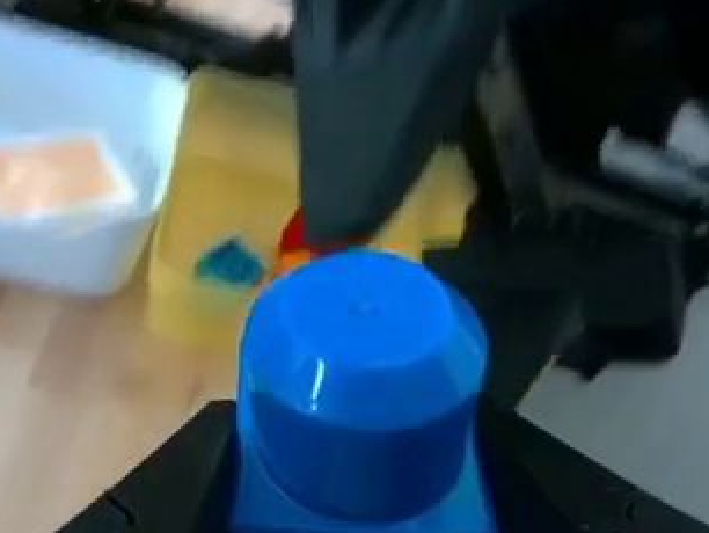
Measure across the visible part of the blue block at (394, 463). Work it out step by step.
Real span ≈ 2.8 cm
Edges: (242, 458), (478, 467)
Span in the image = √((478 - 242)² + (467 - 458)²) = 236 px
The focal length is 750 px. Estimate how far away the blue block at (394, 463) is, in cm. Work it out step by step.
Distance from the camera = focal length · real span / span in the image = 750 · 2.8 / 236 = 8.9 cm
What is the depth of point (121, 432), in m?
0.40
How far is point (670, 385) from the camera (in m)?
1.86
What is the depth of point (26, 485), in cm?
37.1
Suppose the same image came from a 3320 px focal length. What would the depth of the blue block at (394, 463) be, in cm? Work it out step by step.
Distance from the camera = focal length · real span / span in the image = 3320 · 2.8 / 236 = 39.4 cm
